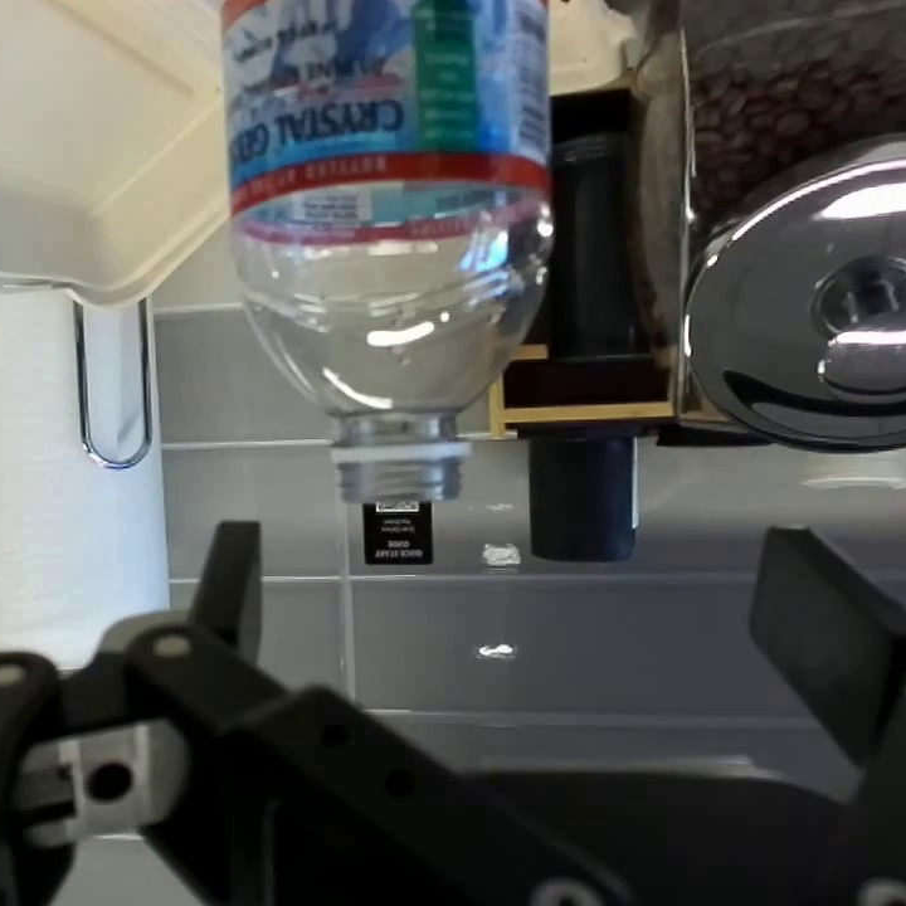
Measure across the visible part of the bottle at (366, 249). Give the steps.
Real span ≈ 6.1 cm
Endpoints: (232, 253), (551, 245)
Apparent span = sqrt((551 - 232)^2 + (253 - 245)^2) = 319 px
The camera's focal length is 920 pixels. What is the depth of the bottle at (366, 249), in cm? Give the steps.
Distance = focal length * real span / apparent span = 920 * 6.1 / 319 = 17.6 cm
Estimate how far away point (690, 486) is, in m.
0.628
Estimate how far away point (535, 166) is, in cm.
16.8
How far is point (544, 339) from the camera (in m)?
0.531
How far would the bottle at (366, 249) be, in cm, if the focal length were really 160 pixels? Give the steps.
Distance = focal length * real span / apparent span = 160 * 6.1 / 319 = 3.1 cm
